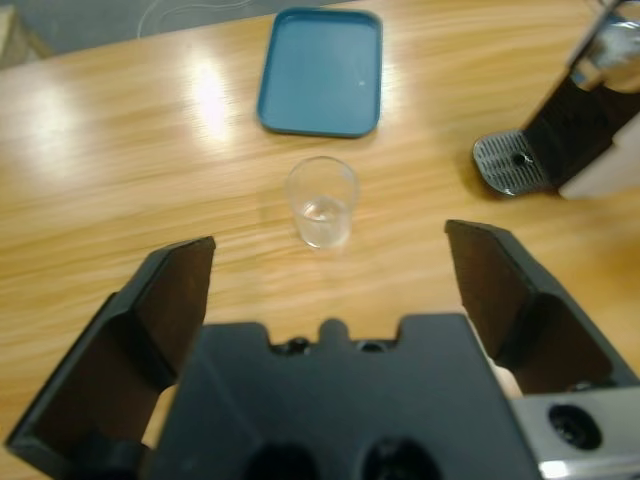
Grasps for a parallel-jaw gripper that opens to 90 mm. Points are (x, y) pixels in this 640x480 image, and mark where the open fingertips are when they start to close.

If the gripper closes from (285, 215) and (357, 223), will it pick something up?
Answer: Yes

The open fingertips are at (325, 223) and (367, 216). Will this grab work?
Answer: No

